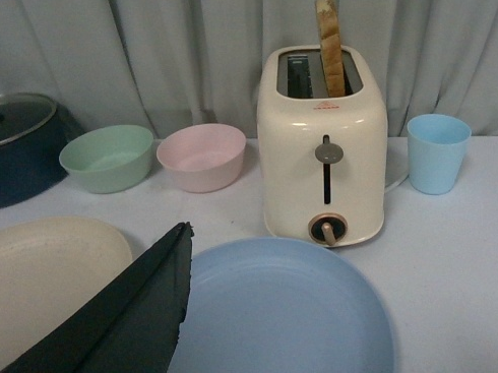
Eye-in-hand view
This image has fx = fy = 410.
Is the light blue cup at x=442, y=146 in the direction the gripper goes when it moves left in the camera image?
No

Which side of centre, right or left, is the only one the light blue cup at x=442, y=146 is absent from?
Left

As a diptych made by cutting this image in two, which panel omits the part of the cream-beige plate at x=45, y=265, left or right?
Right

